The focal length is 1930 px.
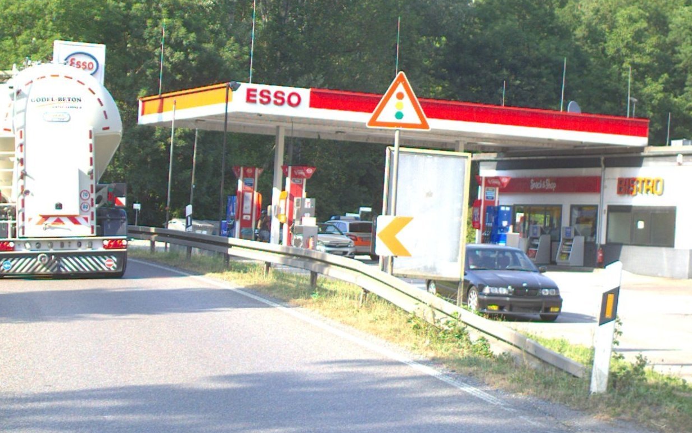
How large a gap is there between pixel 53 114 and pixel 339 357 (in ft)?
53.0

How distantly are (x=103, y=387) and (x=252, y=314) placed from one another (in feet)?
30.0

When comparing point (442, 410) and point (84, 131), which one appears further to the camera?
point (84, 131)

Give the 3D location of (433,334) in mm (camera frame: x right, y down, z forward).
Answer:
(925, 1243, 20385)

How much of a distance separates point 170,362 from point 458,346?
2926 millimetres

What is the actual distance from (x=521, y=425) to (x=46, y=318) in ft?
38.9

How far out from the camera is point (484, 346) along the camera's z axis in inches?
735

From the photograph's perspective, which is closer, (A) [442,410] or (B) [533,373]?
(A) [442,410]

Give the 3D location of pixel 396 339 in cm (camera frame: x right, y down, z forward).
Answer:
(53, 128, 2025)

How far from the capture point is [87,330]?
2177cm

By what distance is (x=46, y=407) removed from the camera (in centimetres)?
1402

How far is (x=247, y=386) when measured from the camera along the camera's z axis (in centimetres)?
1551

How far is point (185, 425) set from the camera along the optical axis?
12.9 metres

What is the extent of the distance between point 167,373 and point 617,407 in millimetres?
4328

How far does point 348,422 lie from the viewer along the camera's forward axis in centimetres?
1316

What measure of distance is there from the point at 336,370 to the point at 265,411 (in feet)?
10.6

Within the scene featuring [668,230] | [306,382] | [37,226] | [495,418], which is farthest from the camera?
[668,230]

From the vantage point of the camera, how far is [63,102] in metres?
33.4

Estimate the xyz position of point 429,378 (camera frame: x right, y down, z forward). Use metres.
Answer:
(0.69, 1.34, 16.03)

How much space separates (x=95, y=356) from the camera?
1847 cm

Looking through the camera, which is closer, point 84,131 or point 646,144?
point 84,131

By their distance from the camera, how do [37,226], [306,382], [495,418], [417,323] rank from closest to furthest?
[495,418] → [306,382] → [417,323] → [37,226]

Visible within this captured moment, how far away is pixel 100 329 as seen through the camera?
71.5ft
